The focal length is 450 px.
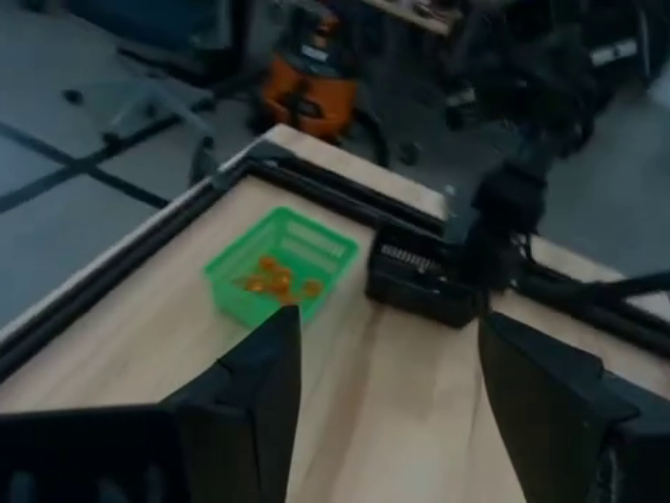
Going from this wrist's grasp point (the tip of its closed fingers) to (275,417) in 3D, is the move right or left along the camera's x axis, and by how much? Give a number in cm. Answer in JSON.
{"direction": "left", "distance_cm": 3.0}

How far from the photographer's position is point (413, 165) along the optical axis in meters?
2.464

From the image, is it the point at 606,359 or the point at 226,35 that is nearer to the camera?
the point at 606,359

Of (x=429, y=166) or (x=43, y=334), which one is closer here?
(x=43, y=334)

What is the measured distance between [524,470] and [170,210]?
533 mm

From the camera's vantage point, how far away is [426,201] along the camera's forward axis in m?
0.764

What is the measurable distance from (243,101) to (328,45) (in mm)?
654

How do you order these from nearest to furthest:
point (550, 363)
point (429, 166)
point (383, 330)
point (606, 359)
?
point (550, 363) → point (383, 330) → point (606, 359) → point (429, 166)

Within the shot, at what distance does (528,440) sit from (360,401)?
377 millimetres

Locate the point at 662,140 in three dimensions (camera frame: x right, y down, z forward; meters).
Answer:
(3.311, -1.127, 4.285)

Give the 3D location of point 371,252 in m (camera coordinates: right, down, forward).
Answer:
(0.045, 0.001, 0.535)

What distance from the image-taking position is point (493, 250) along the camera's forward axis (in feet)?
1.982

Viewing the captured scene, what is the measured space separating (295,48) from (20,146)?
1.261m

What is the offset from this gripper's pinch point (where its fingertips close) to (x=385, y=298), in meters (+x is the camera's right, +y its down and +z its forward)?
(0.043, 0.036, 0.434)

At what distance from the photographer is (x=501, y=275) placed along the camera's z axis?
1.992 ft

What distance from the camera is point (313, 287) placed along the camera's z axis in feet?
1.739

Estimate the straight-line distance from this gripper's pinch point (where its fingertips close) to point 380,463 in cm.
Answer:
33.6

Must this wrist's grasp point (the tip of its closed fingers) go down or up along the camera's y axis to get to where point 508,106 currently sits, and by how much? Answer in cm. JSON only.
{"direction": "up", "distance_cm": 15.5}

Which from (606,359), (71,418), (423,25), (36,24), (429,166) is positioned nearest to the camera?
(71,418)

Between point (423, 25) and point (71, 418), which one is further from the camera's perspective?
point (423, 25)

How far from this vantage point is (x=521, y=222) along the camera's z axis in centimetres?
57.3

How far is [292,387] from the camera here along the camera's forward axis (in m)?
0.095

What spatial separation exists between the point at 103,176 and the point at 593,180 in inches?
117.15

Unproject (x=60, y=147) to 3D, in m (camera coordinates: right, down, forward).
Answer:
(-1.101, -0.420, 1.912)

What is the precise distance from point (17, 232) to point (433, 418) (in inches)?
62.21

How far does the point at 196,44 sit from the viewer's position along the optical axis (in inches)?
76.08

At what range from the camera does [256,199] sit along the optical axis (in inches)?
25.27
